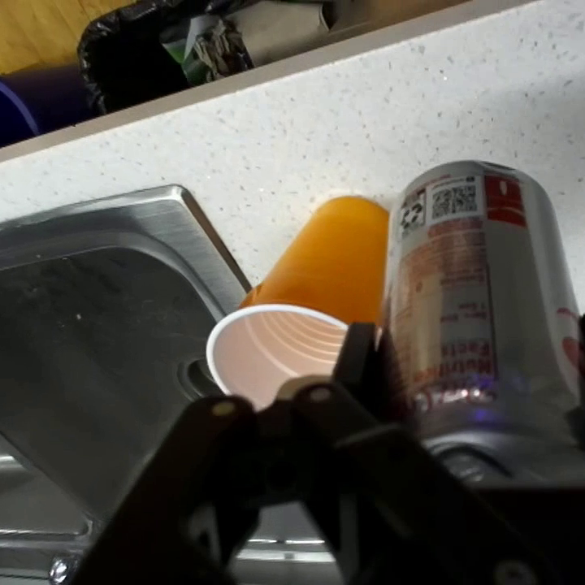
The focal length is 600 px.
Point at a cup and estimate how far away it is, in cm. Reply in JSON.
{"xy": [274, 342], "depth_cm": 31.2}
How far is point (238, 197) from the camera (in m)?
0.378
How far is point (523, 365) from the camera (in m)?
0.135
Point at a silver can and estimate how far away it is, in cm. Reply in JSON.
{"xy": [487, 364], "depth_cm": 13.5}
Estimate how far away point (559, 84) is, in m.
0.289
